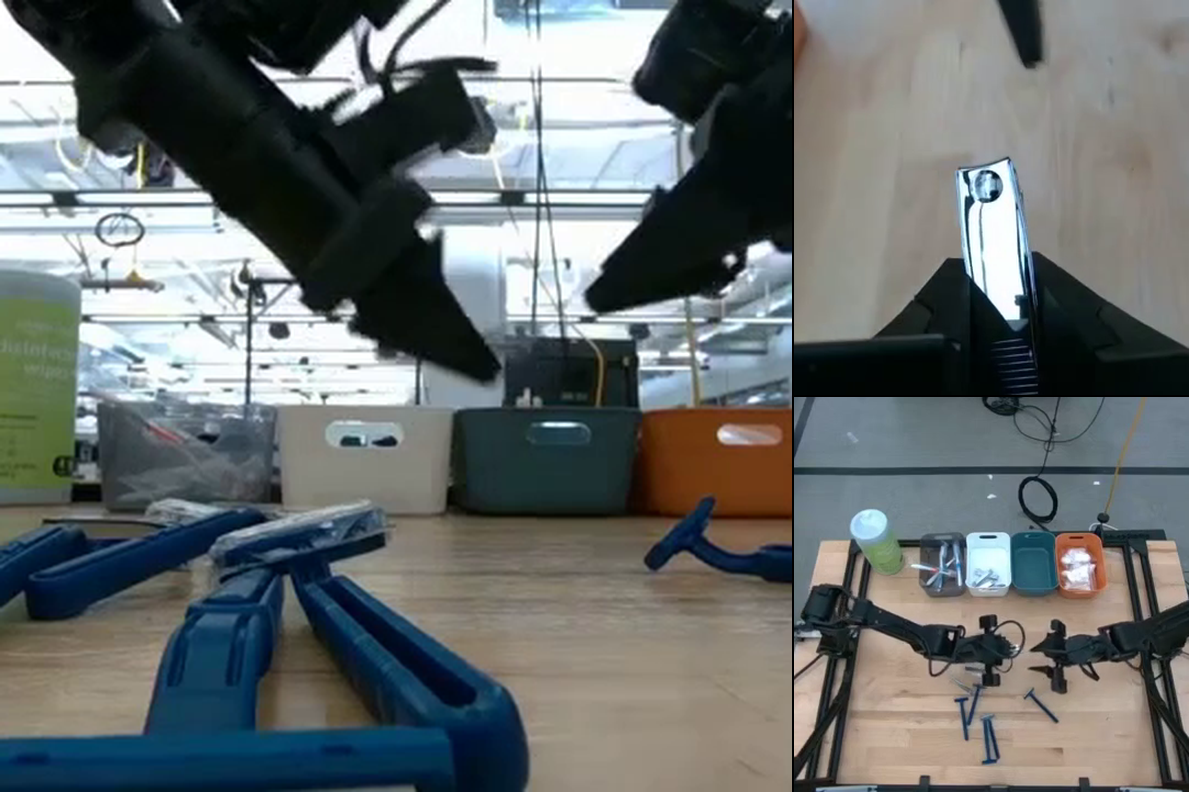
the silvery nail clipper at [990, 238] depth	8.9 cm
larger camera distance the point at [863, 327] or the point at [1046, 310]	The point at [863, 327]
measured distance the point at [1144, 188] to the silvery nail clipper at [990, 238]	12.5 cm
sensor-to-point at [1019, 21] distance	9.1 cm
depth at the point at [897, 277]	19.6 cm
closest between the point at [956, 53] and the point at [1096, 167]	The point at [1096, 167]
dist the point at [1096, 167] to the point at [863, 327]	14.1 cm
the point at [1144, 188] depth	18.9 cm
